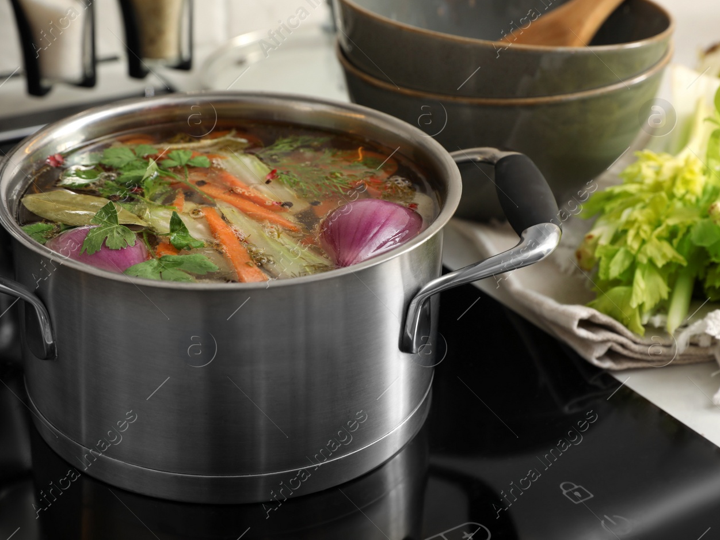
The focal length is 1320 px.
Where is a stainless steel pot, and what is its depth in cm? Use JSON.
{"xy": [225, 341], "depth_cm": 53.2}
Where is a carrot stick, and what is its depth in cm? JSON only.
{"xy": [247, 206], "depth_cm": 62.8}
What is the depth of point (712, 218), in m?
0.677
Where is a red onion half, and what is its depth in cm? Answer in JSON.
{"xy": [100, 257], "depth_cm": 56.7}
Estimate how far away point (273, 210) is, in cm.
62.8
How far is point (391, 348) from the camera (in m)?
0.567
